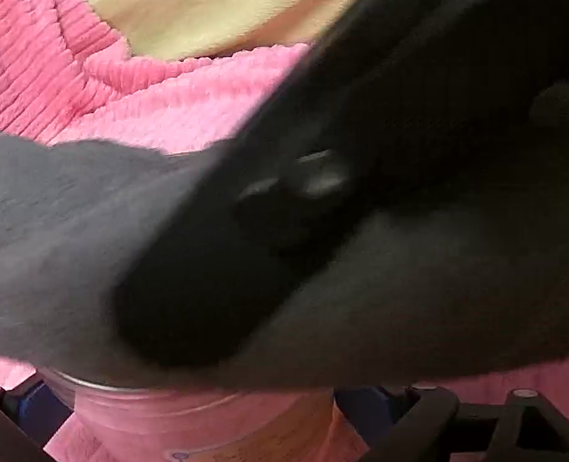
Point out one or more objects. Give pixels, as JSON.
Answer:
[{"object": "clear jar", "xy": [202, 428]}, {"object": "folded grey cloth", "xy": [8, 247]}]

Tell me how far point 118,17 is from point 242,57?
0.182 m

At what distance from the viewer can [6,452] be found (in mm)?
64

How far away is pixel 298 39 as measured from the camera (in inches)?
19.41

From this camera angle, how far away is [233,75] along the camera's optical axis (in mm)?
416

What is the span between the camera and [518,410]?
0.276 ft

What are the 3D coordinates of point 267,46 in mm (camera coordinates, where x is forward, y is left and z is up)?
(493, 14, 204)

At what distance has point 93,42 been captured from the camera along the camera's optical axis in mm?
508

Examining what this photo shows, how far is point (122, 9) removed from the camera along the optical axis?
0.501 metres

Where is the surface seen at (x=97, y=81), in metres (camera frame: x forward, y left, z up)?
(0.513, 0.218, 0.183)

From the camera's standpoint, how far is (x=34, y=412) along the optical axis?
0.094 metres

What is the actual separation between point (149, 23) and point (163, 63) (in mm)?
69

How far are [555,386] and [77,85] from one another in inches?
21.32

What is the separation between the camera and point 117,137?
423 millimetres
